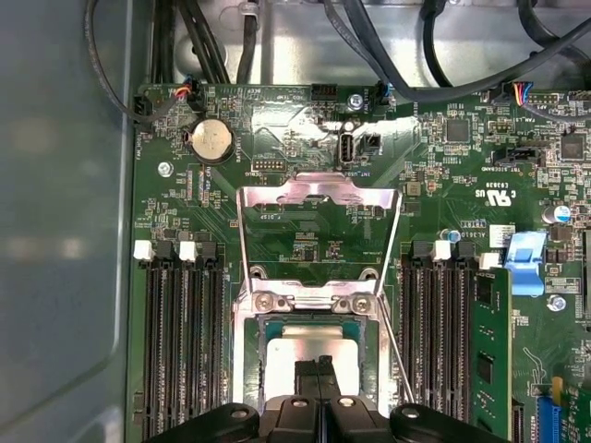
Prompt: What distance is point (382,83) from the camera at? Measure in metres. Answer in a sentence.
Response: Point (382,83) has a depth from the camera of 0.166 m.

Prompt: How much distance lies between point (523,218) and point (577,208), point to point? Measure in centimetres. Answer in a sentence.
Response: Between point (523,218) and point (577,208), the distance is 2.8 cm.

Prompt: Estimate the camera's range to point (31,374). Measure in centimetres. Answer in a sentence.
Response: From the lens, point (31,374) is about 11.8 cm away.

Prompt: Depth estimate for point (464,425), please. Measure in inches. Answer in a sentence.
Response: In camera coordinates, point (464,425) has a depth of 3.7 in.

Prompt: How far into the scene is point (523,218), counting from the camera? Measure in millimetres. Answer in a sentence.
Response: The camera sees point (523,218) at a depth of 181 mm.

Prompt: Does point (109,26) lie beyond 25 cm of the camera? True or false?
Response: False

